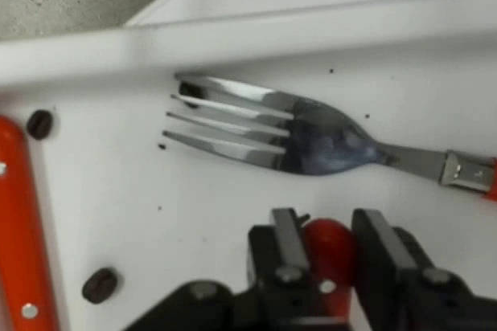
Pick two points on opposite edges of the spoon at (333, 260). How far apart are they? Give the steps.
Actual size ≈ 2.9 cm
Edges: (323, 218), (348, 317)
Size in pixels = √((348 − 323)² + (317 − 218)²) = 102 px
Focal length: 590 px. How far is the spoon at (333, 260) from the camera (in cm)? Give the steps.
Depth = focal length × actual size / size in pixels = 590 × 2.9 / 102 = 16.8 cm
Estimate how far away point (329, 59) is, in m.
0.184
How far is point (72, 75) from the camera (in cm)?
17.1
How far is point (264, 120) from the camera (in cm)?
19.0
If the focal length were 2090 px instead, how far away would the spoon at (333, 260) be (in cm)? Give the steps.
Depth = focal length × actual size / size in pixels = 2090 × 2.9 / 102 = 59.4 cm
